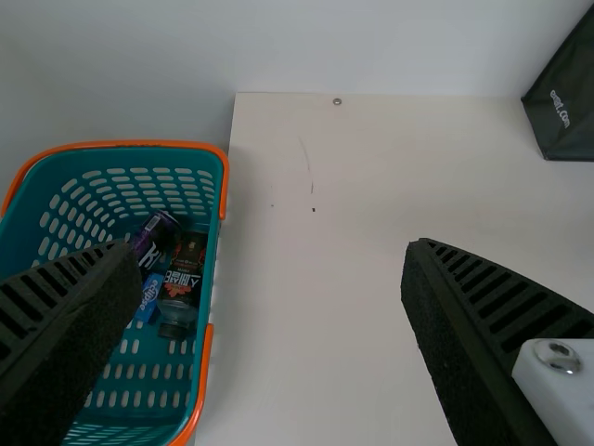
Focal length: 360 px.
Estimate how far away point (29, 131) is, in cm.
56.6
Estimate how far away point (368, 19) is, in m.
0.486
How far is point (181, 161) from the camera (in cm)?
51.8
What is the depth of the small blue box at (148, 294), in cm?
54.4
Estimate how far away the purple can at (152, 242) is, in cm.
55.1
